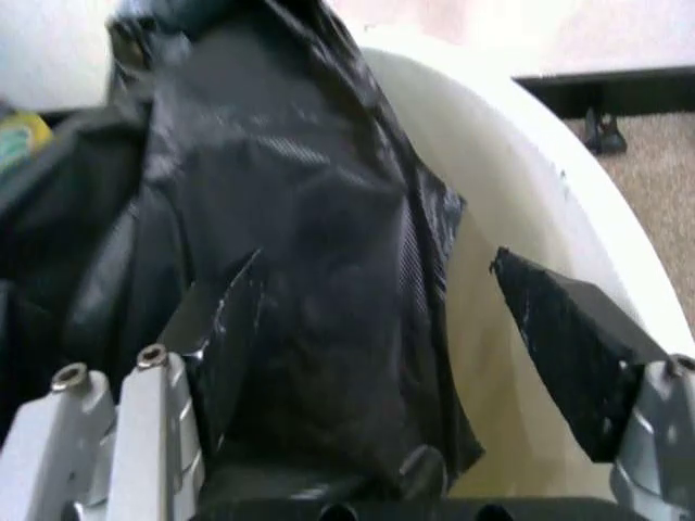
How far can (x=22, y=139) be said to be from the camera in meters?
0.47

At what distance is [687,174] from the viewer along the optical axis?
0.44 metres

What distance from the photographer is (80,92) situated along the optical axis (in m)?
0.55

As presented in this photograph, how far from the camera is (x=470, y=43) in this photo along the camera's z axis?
468 millimetres

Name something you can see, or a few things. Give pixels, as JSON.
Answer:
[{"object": "trash bin", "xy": [521, 152]}, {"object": "garbage bag", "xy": [316, 250]}]

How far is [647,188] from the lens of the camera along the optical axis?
44.0 centimetres

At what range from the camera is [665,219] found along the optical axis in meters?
0.42

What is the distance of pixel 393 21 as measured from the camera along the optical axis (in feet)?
1.49
